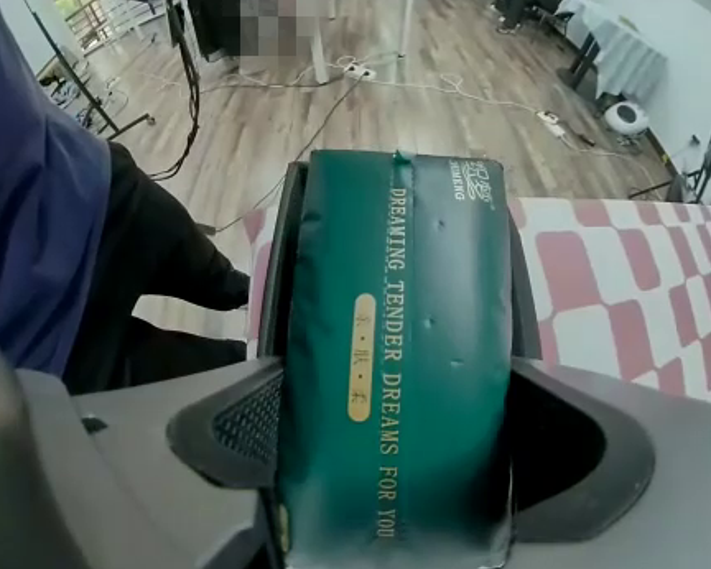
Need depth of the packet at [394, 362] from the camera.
roughly 73 mm

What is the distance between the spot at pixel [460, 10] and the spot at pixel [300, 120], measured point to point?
roughly 2596 mm

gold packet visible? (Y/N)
N

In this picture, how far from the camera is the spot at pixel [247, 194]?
roughly 1136 mm

